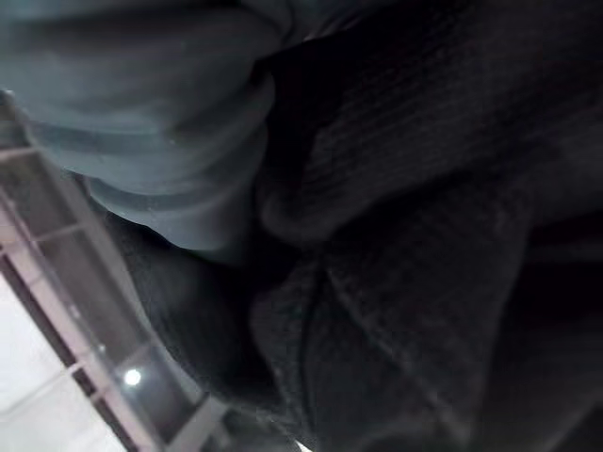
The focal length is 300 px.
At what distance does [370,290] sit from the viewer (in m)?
0.063

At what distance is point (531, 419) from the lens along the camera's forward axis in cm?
5.6

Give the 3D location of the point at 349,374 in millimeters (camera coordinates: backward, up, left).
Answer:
(-68, -31, -14)

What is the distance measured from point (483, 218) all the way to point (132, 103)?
2.56 inches

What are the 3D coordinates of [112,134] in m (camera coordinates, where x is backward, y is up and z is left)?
(-0.053, 0.019, 0.031)

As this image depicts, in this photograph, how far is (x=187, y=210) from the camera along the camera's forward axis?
0.061 m

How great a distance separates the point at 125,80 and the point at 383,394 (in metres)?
0.073

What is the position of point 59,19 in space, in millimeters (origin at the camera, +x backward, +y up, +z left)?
(-37, 28, 29)

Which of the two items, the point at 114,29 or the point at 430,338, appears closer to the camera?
the point at 114,29

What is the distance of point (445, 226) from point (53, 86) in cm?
7.0

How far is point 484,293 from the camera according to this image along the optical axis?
5.8cm

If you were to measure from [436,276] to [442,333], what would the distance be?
0.011m

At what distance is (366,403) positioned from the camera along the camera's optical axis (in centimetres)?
6.5

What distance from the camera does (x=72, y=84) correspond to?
0.042 meters

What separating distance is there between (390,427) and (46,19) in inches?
3.51

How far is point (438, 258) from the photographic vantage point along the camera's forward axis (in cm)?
5.9

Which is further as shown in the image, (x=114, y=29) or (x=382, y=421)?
(x=382, y=421)

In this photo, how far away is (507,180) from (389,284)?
3.1 cm

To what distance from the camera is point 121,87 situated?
0.042 metres

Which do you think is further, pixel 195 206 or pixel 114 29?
pixel 195 206

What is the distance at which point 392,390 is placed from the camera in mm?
61
